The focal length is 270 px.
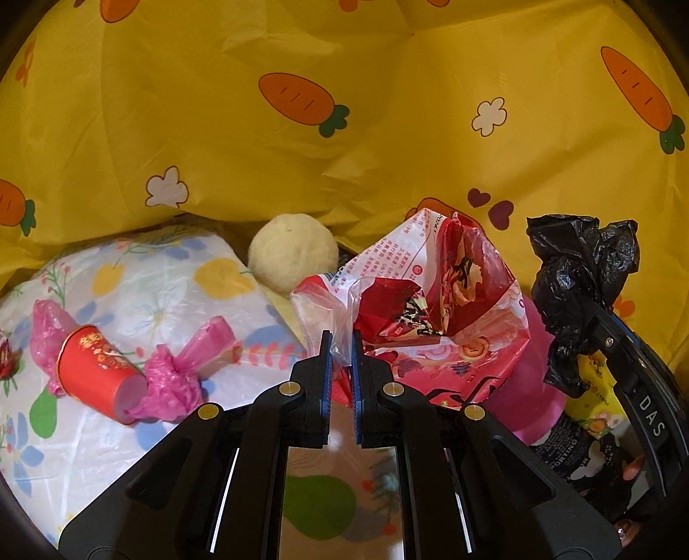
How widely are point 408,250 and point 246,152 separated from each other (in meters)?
0.349

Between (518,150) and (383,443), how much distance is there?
1.259 feet

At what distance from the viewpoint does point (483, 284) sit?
10.1 cm

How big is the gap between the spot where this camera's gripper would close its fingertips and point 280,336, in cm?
15.2

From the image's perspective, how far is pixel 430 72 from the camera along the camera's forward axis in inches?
12.89

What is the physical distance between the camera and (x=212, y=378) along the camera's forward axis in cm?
21.0

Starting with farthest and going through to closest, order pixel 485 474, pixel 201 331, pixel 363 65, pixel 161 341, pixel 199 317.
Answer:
pixel 363 65 → pixel 199 317 → pixel 161 341 → pixel 201 331 → pixel 485 474

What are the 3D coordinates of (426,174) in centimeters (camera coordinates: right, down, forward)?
(14.4, -16.8, 40.2)

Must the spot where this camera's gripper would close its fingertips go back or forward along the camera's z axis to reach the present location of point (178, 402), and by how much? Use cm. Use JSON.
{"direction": "forward", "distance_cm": 2.6}

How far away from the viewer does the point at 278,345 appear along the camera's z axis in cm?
25.6

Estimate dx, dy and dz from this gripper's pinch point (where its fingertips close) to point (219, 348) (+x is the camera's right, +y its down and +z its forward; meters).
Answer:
(-0.103, 0.028, 0.070)

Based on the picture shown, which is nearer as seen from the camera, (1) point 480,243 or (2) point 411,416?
(2) point 411,416

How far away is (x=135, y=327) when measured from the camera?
0.726 ft

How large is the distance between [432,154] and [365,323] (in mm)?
373

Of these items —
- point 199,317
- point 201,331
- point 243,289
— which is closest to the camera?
point 201,331

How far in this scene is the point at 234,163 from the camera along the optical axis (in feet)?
1.147

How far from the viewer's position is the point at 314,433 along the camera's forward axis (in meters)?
0.065

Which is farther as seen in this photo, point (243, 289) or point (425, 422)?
point (243, 289)

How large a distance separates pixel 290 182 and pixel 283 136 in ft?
0.279

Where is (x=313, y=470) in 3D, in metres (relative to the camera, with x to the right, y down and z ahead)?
(-0.021, 0.154, 0.163)

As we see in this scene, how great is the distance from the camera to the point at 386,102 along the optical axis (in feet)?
1.309

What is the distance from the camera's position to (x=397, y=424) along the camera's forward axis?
0.068 metres

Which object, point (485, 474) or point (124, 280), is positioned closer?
point (485, 474)

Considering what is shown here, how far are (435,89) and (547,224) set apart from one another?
1.183ft

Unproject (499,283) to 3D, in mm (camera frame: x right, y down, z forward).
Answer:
(67, 4, 96)

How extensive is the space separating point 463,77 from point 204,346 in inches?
19.30

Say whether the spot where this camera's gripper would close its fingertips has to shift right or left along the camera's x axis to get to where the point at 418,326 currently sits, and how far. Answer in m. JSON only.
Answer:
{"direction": "right", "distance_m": 0.039}
